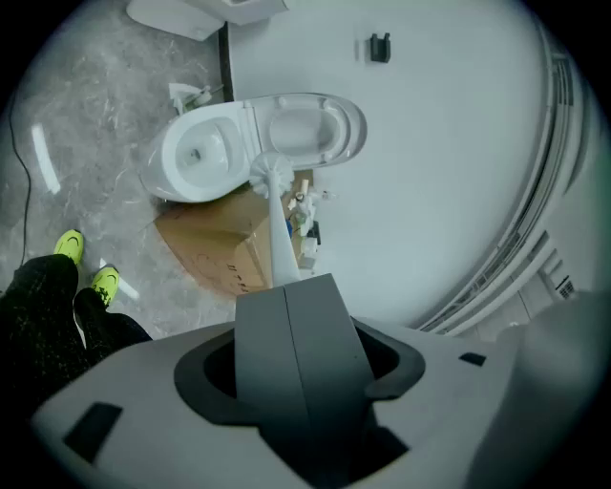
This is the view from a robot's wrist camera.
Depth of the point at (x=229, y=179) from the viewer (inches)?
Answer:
23.4 in.
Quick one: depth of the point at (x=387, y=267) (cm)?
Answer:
That's 136.2 cm.
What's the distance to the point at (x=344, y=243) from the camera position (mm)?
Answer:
It's about 1277 mm away.
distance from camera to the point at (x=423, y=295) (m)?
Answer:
It's roughly 1.532 m from the lens.
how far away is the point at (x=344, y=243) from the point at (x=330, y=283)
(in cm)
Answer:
122.8 cm or so.
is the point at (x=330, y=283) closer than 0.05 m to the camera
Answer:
no
